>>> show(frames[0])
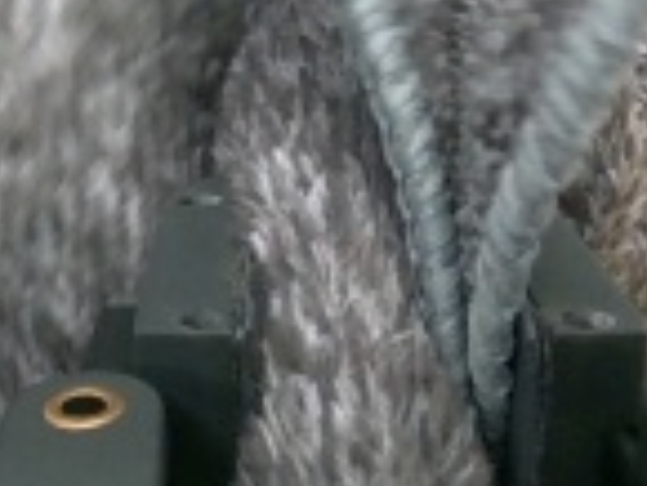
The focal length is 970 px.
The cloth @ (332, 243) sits 3.3 in from the camera.
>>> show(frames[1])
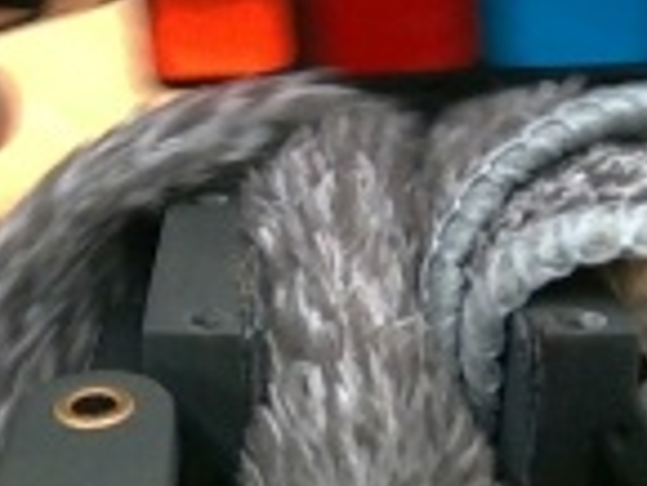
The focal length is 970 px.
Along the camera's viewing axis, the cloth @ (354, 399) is 3.0 in out.
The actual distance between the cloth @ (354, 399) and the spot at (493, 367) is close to 0.5 in.
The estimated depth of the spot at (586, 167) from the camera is 3.3 in.
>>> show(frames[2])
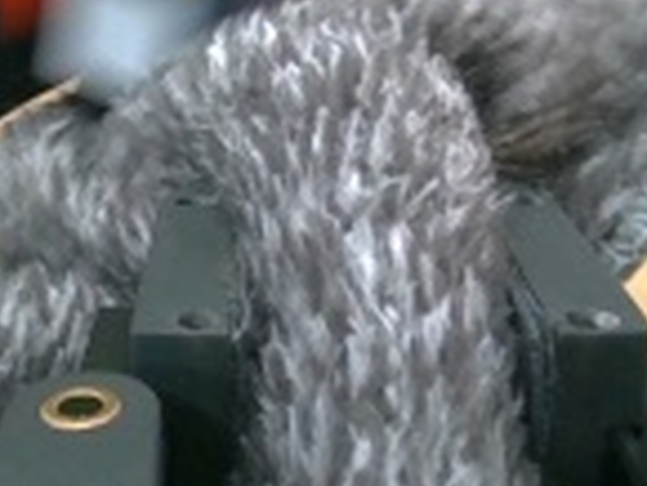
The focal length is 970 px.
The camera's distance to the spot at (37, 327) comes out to 3.7 in.
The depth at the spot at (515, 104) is 4.0 in.
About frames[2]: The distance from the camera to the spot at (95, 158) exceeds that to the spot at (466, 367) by 1.1 in.
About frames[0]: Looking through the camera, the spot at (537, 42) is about 3.3 in away.
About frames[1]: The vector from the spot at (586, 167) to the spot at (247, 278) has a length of 1.2 in.
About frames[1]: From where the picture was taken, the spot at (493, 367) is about 3.2 in away.
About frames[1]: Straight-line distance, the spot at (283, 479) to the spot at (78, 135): 13.3 in.
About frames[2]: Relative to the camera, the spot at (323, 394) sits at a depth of 2.9 in.
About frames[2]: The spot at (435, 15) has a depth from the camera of 3.7 in.
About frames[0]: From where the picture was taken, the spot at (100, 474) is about 2.4 in away.
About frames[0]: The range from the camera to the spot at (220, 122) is 3.8 in.
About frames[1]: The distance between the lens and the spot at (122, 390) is 2.8 in.
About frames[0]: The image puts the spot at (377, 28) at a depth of 3.4 in.
